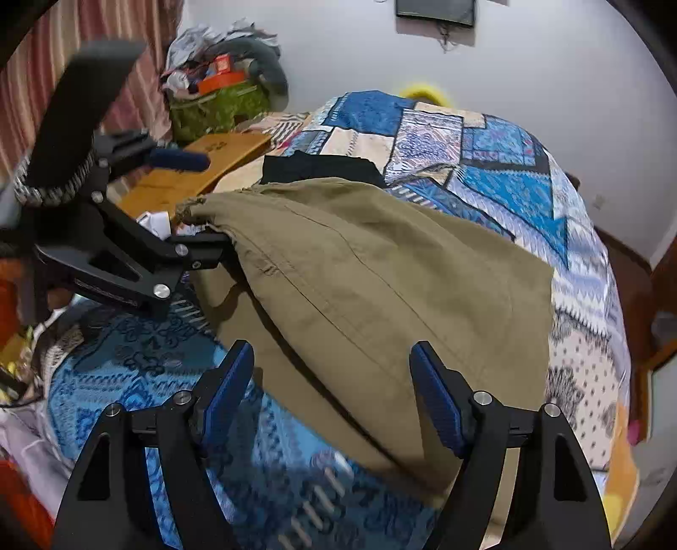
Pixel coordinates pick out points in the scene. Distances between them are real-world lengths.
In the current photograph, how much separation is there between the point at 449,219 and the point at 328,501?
11.61 inches

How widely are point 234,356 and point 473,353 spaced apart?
0.469 ft

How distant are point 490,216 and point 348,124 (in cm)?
46.4

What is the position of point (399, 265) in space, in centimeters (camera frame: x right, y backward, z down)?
(5.0, -18.8, -1.1)

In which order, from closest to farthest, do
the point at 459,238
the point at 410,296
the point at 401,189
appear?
1. the point at 410,296
2. the point at 459,238
3. the point at 401,189

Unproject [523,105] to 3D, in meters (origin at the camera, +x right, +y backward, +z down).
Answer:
(0.986, -0.839, -0.900)

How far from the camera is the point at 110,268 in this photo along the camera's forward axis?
0.279 ft

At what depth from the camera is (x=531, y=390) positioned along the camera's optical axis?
0.139 m

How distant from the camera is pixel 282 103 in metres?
1.432

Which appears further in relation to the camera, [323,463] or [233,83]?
[233,83]

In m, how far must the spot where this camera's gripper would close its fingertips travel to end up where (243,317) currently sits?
0.061

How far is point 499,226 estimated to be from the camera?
0.976ft

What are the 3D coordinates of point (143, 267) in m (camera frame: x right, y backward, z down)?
(-0.087, -0.099, -0.006)

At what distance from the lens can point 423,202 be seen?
297 millimetres

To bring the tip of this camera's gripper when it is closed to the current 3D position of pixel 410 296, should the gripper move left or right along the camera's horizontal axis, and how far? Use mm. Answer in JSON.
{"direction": "right", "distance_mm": 51}

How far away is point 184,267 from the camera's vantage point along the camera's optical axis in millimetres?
110

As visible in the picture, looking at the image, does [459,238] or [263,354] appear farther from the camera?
[459,238]

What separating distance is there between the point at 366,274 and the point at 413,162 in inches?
18.24

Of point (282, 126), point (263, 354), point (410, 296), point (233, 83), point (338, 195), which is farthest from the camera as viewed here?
point (233, 83)

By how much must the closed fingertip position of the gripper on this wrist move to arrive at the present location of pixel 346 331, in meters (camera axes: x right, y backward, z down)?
(0.006, -0.002, -0.011)

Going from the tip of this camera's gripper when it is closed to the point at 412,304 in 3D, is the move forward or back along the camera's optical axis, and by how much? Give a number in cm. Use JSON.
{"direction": "forward", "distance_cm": 3.2}

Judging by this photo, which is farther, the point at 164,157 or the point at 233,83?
the point at 233,83

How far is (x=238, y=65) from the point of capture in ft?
3.501

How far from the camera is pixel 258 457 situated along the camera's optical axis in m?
0.096

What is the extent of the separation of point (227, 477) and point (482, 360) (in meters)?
0.164

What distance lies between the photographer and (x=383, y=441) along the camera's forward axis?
10.4 centimetres

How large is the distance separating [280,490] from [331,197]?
236 mm
